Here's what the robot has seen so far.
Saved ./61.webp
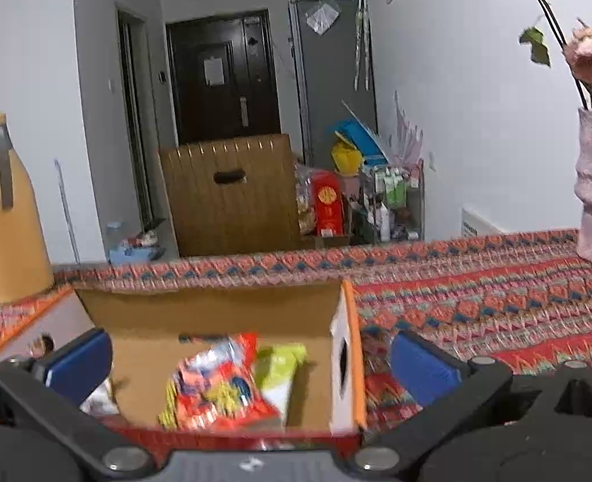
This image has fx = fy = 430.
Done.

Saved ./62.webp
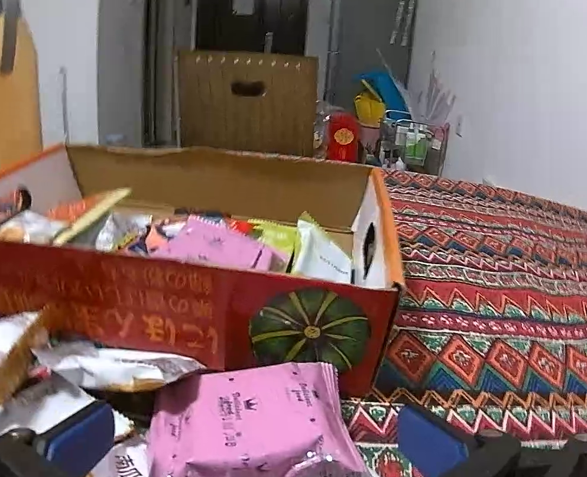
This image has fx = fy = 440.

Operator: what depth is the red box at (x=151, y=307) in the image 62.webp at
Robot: About 0.21 m.
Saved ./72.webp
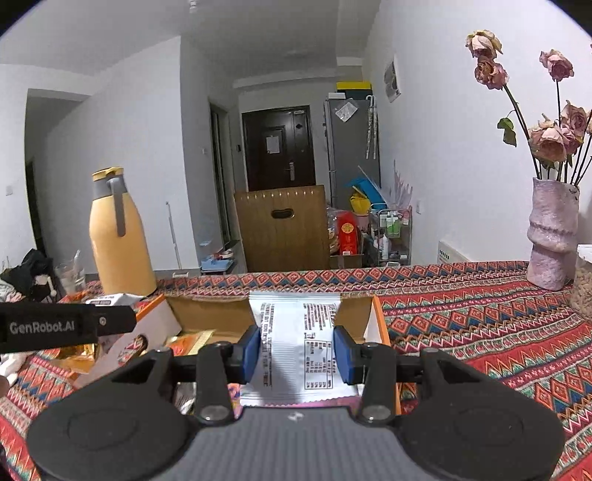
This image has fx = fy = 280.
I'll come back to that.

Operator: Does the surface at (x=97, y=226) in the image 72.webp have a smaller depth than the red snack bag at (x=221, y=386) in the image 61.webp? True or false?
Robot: False.
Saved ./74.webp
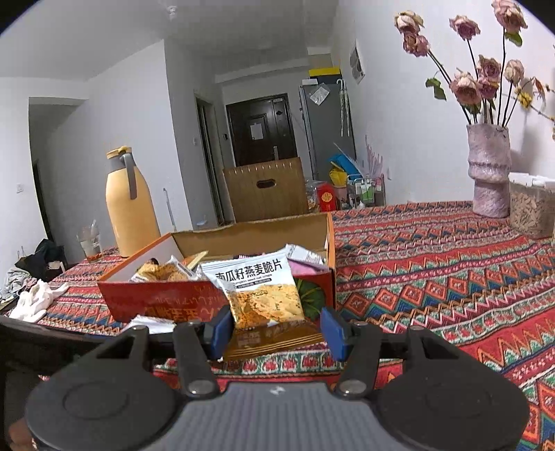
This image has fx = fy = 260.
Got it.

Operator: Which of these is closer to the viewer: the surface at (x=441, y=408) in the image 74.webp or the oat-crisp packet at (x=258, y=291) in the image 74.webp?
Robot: The surface at (x=441, y=408) in the image 74.webp.
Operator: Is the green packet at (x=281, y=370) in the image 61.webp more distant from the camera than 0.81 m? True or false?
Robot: False.
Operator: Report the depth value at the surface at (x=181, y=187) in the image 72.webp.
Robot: About 2.55 m.
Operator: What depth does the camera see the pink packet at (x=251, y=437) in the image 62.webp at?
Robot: About 0.14 m.
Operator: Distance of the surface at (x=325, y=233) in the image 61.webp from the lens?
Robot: About 1.93 m.
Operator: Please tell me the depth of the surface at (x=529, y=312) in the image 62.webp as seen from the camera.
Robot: About 0.32 m.
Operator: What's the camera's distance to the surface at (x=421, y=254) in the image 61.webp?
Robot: About 0.67 m.
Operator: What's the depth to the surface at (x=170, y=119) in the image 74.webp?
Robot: About 2.45 m.
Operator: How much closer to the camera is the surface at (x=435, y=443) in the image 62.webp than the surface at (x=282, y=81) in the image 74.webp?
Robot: 3.96 m.
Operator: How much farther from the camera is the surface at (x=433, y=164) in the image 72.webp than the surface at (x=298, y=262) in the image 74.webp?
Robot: 1.06 m.
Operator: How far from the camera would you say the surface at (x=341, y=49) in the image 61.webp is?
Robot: About 2.85 m.
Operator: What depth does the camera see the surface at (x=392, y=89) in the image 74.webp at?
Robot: About 1.27 m.
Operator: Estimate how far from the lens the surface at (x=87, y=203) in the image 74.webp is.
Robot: About 2.86 m.
